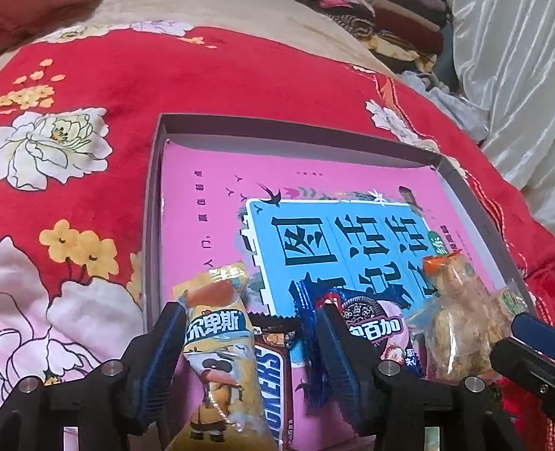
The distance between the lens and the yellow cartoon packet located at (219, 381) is 91 mm.
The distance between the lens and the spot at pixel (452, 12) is 1242 mm.
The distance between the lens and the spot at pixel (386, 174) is 281 mm.
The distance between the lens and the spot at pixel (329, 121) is 328 mm.
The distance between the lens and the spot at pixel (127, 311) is 124 mm.
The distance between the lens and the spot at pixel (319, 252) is 194 mm.
